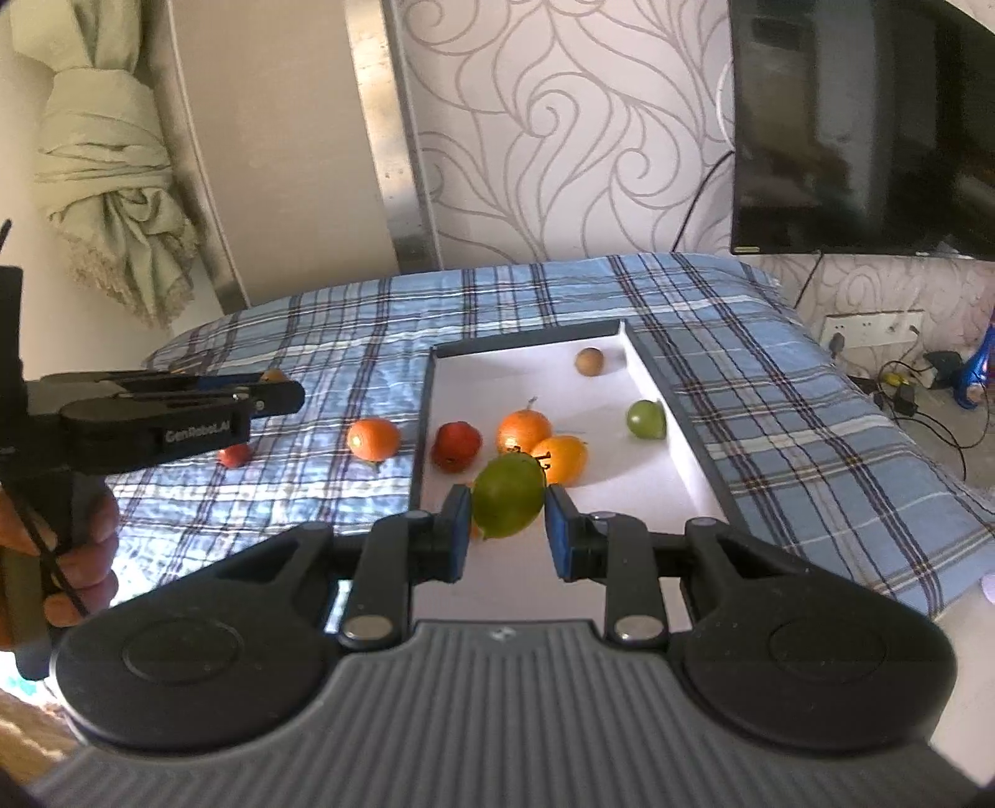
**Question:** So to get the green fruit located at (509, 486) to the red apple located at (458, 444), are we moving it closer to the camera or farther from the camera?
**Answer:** farther

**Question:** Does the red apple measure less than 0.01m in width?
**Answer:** No.

